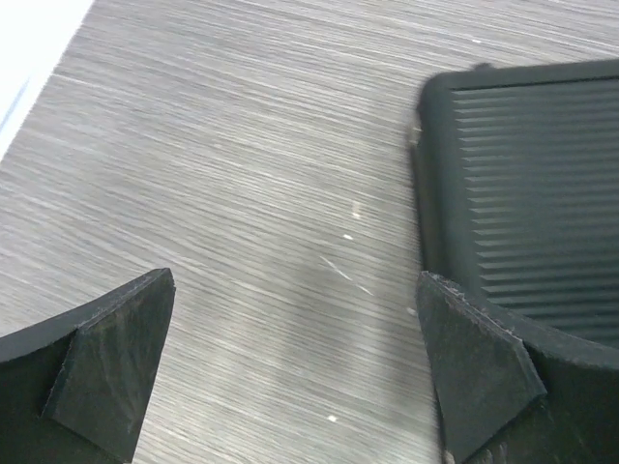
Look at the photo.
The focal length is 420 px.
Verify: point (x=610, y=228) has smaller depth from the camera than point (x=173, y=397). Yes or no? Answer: yes
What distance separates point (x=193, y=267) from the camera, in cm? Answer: 25.3
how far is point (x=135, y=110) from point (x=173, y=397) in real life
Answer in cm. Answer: 19.1
